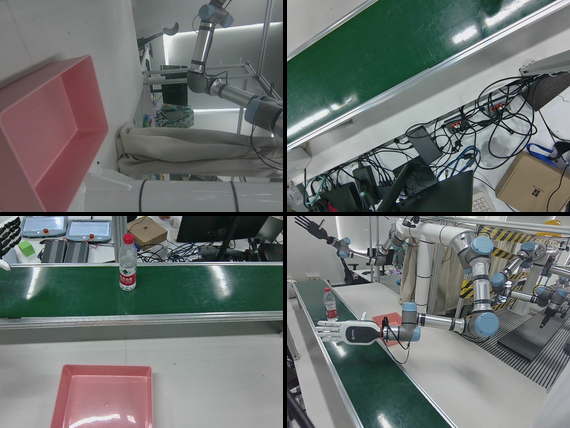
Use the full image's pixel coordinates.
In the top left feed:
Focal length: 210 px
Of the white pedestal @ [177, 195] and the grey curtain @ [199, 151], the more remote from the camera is the grey curtain.
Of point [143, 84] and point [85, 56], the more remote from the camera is point [143, 84].
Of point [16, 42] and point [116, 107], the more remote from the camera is point [116, 107].
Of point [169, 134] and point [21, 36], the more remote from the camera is point [169, 134].
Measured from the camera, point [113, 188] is sixty-three centimetres away.
